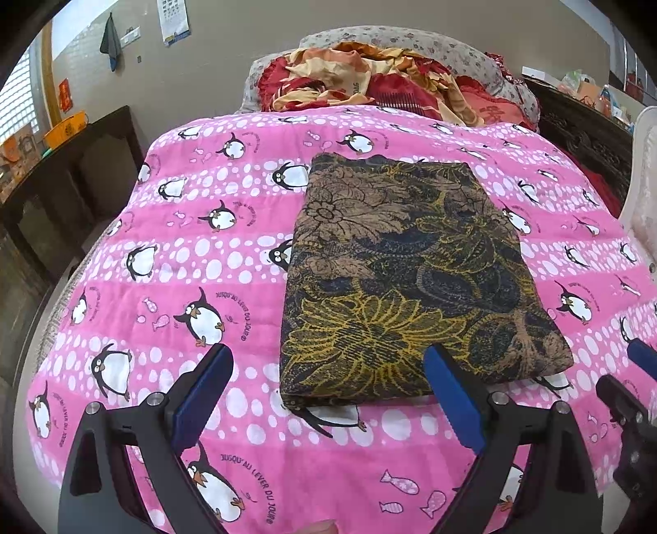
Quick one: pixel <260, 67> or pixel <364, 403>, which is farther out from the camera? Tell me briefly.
Farther: pixel <260, 67>
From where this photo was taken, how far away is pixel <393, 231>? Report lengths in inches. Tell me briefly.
That's 8.3 in.
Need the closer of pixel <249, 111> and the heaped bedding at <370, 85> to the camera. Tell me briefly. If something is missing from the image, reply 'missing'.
Closer: the heaped bedding at <370, 85>
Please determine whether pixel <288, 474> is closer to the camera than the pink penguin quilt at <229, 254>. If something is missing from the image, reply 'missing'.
yep
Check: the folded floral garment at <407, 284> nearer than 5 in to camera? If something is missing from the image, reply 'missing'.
nope
